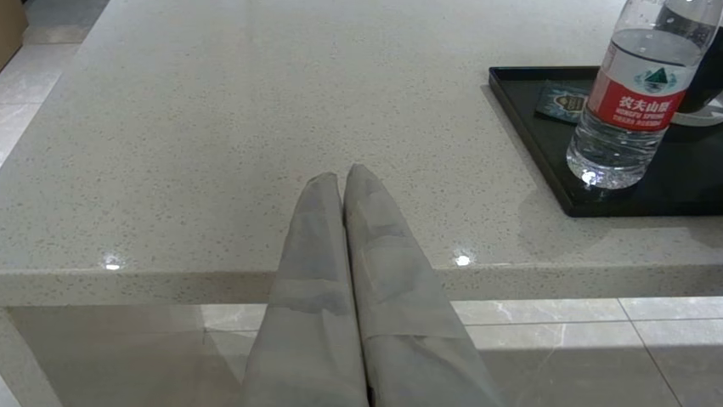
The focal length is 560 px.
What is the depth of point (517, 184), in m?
0.51
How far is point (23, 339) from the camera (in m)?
0.49
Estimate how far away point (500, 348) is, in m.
1.47
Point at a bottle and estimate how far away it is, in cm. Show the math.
Location: (669, 21)
Endpoints: (615, 26), (698, 62)
Span in the image = √((698 − 615)² + (62 − 26)²) = 90 px
True span ≈ 6.4 cm
Depth = focal length × true span ÷ span in the image = 560 × 6.4 ÷ 90 = 39.8 cm
